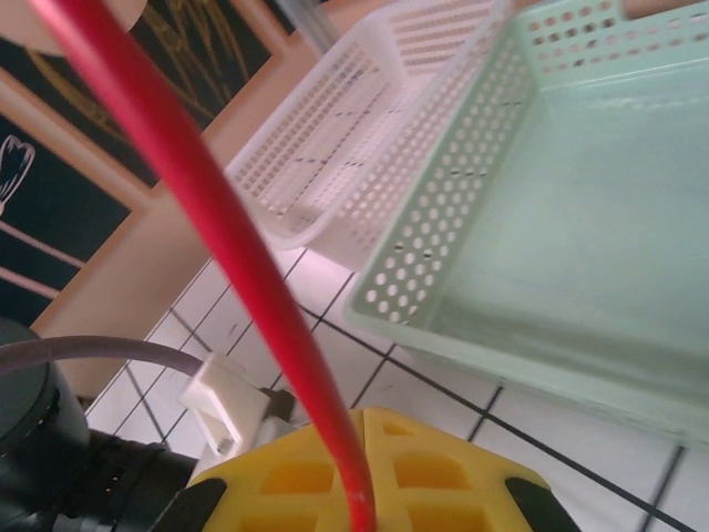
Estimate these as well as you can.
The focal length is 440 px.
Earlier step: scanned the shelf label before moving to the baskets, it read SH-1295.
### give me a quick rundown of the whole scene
Two perforated plastic baskets, one white and one pale green, sit on a white tiled surface. A red cable or rod crosses the view in front of them, with yellow and black gripper parts at the bottom edge. Dark panels with light drawings in wooden-looking frames are at the upper left.

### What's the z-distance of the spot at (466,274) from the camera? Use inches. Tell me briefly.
Estimated at 14.3 inches.

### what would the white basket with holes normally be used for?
It's normally used for holding and organizing small items.

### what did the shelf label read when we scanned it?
The shelf label read SH-1295.

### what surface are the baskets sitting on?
A white tiled surface with dark grout lines.

